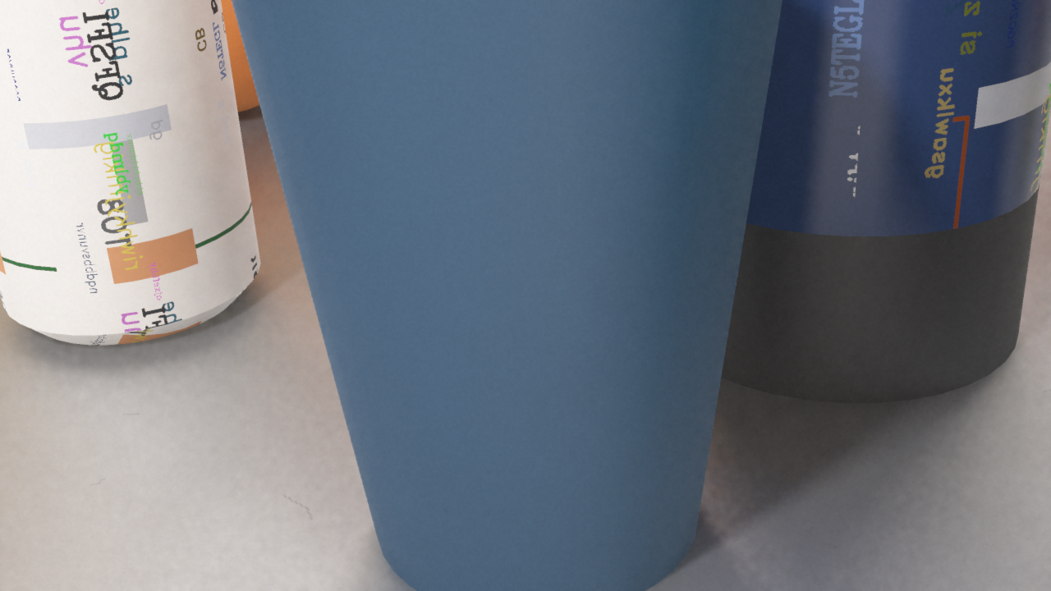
Is the spot at pixel column 261, row 231 at a shallower depth than the spot at pixel column 1039, row 274? Yes or no?
Answer:
no
Is the spot at pixel column 1003, row 326 out past 30 in from the camera? Yes or no?
Answer:
no
What's the distance from my viewpoint to the spot at pixel column 228, row 235?
Answer:
roughly 12.7 in
Quick one: depth of the spot at pixel column 100, row 77?
Answer:
roughly 11.3 in
Which is further off, the spot at pixel column 98, row 413 or the spot at pixel column 946, row 45?
Answer:
the spot at pixel column 98, row 413
